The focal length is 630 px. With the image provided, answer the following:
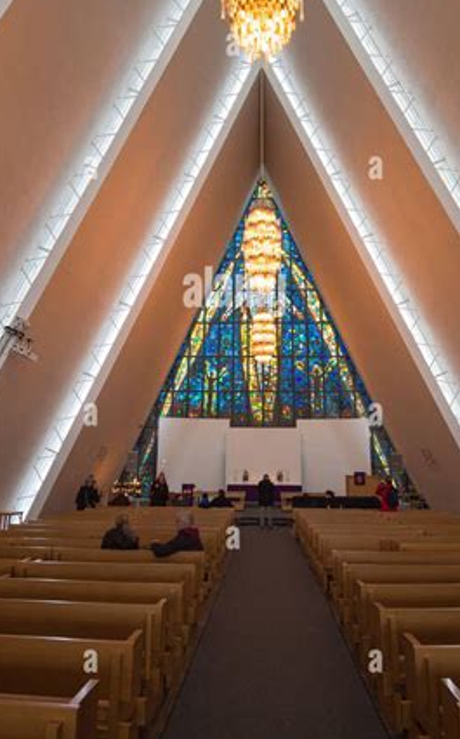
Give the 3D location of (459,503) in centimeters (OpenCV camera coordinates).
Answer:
(489, 283, 1360)

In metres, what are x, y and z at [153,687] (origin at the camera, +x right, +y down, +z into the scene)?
(-0.44, 1.84, 3.79)

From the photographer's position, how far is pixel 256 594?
7.97 metres

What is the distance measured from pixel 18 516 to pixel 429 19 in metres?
10.1

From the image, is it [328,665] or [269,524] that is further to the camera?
[269,524]

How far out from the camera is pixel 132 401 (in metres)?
16.4

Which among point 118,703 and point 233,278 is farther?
point 233,278

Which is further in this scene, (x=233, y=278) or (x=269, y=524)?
(x=233, y=278)

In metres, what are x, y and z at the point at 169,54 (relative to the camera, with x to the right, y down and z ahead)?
(-0.94, -4.93, 9.61)

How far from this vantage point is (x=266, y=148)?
1778 centimetres

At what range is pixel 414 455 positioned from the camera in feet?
50.6

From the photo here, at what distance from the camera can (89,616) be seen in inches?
138

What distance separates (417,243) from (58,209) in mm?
5755

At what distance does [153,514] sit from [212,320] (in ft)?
40.8

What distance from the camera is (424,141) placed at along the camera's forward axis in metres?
9.11

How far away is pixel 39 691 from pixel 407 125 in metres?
8.53

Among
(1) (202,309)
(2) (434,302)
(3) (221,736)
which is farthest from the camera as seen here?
(1) (202,309)

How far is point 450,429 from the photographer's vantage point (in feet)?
36.8

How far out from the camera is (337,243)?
14.3m

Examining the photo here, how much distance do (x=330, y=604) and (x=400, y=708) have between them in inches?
158

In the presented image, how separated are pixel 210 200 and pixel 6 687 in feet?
46.1

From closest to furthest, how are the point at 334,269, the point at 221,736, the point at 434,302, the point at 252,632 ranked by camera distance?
the point at 221,736 < the point at 252,632 < the point at 434,302 < the point at 334,269

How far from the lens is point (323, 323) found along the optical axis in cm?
2394
